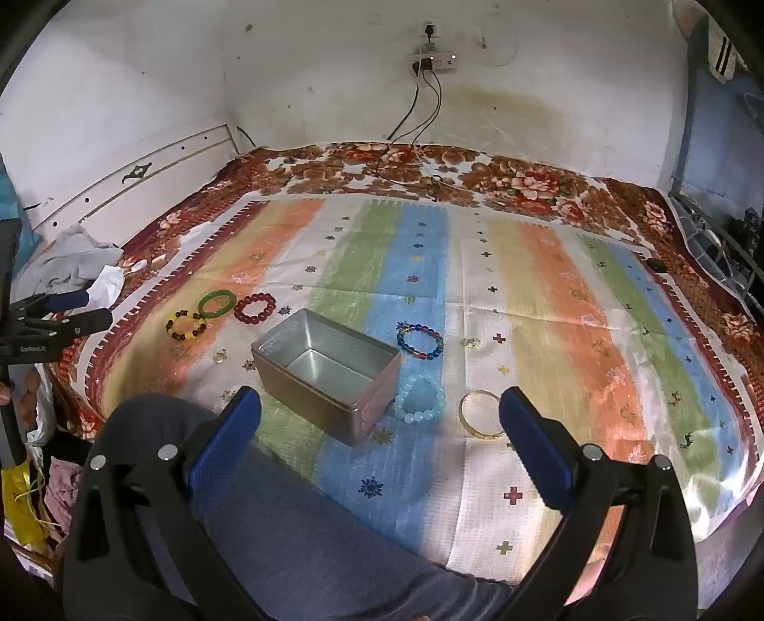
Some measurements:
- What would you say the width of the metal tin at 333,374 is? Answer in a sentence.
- Width-wise, the metal tin at 333,374 comes in at 11.4 cm.
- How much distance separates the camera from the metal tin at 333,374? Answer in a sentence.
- From where the picture was taken, the metal tin at 333,374 is about 35.9 cm away.
